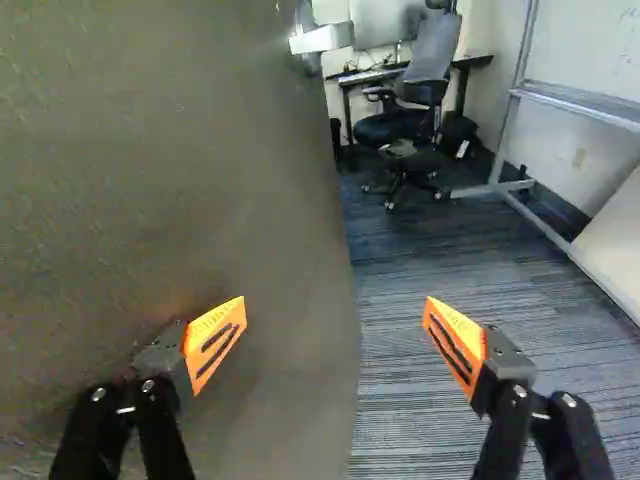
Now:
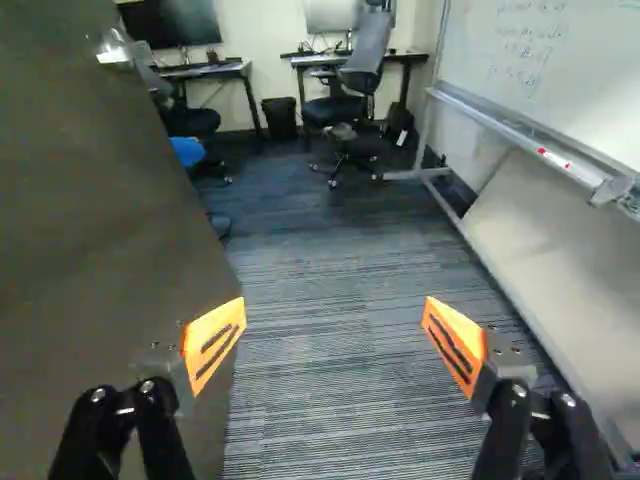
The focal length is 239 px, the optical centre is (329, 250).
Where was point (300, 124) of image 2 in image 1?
[345, 144]
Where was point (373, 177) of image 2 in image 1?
[437, 196]
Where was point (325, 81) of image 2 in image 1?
[372, 98]
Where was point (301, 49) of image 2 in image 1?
[347, 68]
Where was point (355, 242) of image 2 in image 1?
[431, 277]
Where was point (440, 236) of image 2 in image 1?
[544, 268]
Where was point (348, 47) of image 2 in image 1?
[397, 60]
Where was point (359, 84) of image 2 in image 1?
[420, 95]
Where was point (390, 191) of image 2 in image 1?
[460, 211]
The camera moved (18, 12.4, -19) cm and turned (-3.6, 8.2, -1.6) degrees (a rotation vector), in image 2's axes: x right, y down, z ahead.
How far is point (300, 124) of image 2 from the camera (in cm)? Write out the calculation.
Match in image 1: (345, 144)
Lens distortion: small
With the camera's turn undone = (345, 144) rotated by (3.6, -8.2, 1.6) degrees = (314, 126)
Disparity in x = 314 - 300 = 14 px
Pixels from centre = 314 - 329 = -15 px
Depth = (focal length * move right - pixels from centre * move ahead) / disparity = (239 * 18 - (-15) * (-19)) / 14 = (4302 - 285) / 14 = 4017 / 14 = 286.9 cm
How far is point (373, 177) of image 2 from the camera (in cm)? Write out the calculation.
Match in image 1: (437, 196)
Lens distortion: small
With the camera's turn undone = (437, 196) rotated by (3.6, -8.2, 1.6) degrees = (401, 186)
Disparity in x = 401 - 373 = 28 px
Pixels from centre = 401 - 329 = 72 px
Depth = (focal length * move right - pixels from centre * move ahead) / disparity = (239 * 18 - 72 * (-19)) / 28 = (4302 - (-1368)) / 28 = 5670 / 28 = 202.5 cm
